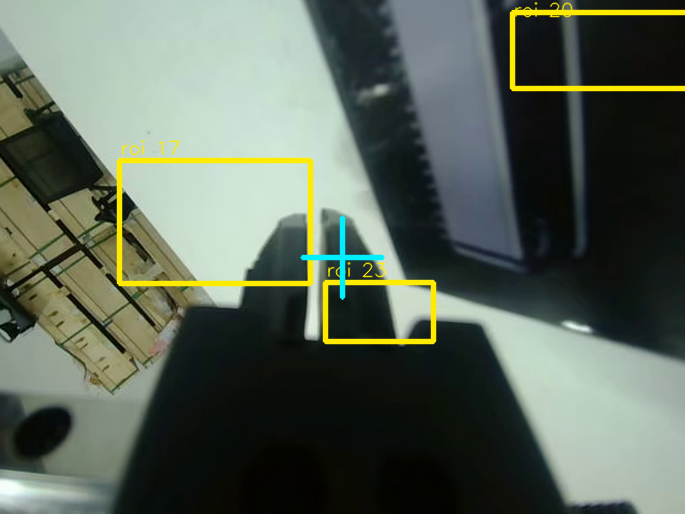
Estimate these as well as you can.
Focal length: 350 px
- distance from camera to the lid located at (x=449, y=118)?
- Looking through the camera, the lid located at (x=449, y=118) is about 4.8 cm away.
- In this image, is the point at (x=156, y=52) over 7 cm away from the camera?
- yes
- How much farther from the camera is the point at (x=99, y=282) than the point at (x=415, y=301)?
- Along the optical axis, the point at (x=99, y=282) is offset behind the point at (x=415, y=301) by 211.7 cm.
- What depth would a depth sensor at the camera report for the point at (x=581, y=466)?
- Along the camera's viewing axis, the point at (x=581, y=466) is 13.5 cm out.
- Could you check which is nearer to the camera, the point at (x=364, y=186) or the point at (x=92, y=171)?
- In the depth comparison of the point at (x=364, y=186) and the point at (x=92, y=171), the closer one is the point at (x=364, y=186).
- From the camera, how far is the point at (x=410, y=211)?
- The point at (x=410, y=211) lies at roughly 6.5 cm from the camera.
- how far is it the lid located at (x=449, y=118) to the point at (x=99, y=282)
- Going straight from the lid located at (x=449, y=118) to the point at (x=99, y=282) covers 278.6 cm.
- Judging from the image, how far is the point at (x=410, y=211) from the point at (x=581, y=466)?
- The distance from the point at (x=410, y=211) to the point at (x=581, y=466) is 13.3 cm.
